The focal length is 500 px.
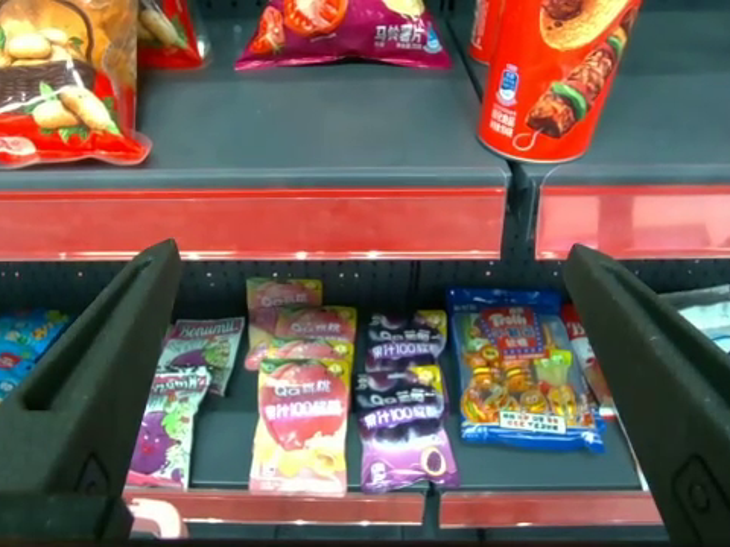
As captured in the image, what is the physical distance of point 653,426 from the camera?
3.64 inches

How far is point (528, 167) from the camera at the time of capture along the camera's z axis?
27.6 cm

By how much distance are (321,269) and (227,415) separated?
0.234m

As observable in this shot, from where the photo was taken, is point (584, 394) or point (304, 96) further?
point (584, 394)

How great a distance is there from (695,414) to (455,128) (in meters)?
0.255

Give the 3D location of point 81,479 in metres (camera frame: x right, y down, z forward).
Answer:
(-0.043, 0.031, 0.073)

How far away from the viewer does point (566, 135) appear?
10.58 inches

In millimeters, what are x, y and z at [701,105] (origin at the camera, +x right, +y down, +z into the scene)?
(215, -107, 329)

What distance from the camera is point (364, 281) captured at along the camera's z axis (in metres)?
0.722

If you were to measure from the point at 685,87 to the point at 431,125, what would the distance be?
0.605ft

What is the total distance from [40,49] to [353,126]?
184mm

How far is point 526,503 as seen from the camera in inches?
21.78

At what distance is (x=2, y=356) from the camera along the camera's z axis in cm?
64.2

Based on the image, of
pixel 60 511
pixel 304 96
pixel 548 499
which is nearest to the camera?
pixel 60 511

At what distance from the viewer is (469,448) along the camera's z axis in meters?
0.583

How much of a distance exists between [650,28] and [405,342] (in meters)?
0.429

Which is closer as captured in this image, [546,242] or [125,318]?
[125,318]

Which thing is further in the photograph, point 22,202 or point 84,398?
point 22,202

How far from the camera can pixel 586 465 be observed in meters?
0.574

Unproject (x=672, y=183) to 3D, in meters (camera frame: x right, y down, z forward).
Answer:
(0.159, -0.046, 0.264)

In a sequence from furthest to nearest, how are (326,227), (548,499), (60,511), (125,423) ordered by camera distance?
(548,499) → (326,227) → (125,423) → (60,511)

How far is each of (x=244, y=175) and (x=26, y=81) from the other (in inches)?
5.33

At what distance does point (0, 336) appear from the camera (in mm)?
672
